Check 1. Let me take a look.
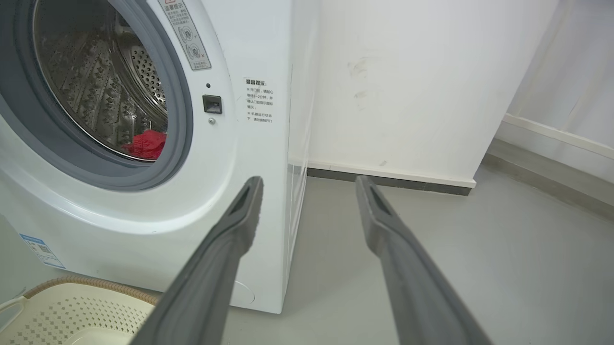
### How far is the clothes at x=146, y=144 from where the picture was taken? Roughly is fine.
About 536 mm

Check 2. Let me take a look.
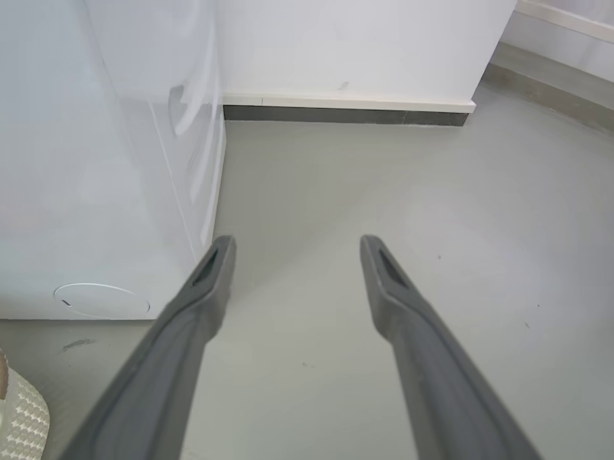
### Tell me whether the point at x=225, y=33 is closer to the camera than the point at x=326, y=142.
Yes

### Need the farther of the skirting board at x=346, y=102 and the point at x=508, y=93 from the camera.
The point at x=508, y=93

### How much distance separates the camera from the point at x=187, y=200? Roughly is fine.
About 390 mm

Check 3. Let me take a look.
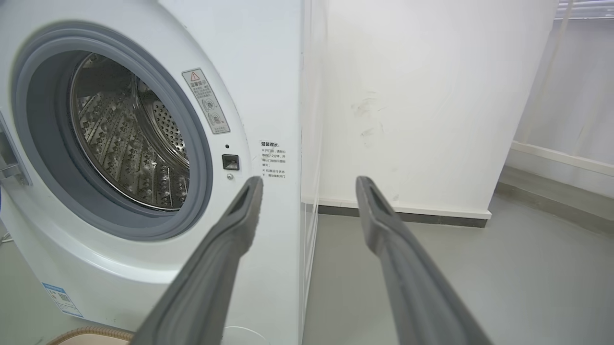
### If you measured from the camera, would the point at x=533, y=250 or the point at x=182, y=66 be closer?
The point at x=182, y=66

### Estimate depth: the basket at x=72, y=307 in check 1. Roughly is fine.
About 441 mm

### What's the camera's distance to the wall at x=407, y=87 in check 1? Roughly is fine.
About 808 mm

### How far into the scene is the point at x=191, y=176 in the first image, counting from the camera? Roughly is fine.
About 365 mm

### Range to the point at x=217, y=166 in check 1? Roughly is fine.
About 345 mm

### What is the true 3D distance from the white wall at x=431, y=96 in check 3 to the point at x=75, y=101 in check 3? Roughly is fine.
About 944 mm

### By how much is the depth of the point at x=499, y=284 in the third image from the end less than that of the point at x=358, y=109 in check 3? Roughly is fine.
214 mm

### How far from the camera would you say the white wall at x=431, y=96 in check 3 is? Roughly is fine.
About 796 mm

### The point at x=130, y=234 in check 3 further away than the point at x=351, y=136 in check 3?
No

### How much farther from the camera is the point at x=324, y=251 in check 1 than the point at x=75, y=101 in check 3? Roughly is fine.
279 mm

